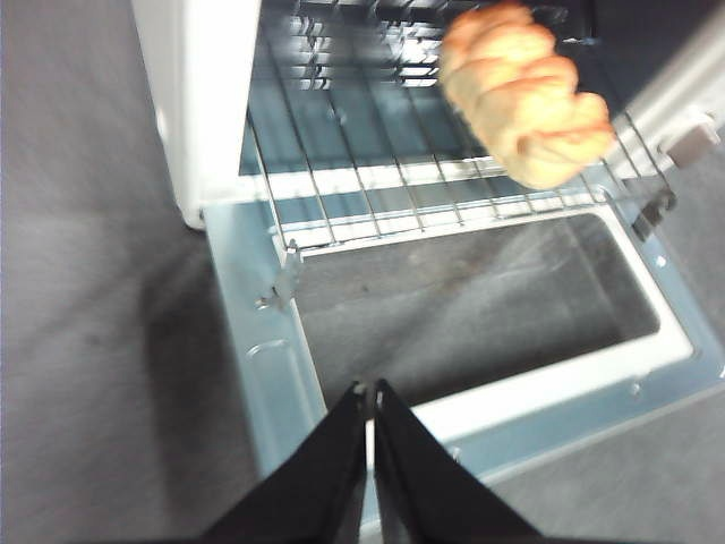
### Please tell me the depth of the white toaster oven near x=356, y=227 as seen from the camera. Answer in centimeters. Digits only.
28

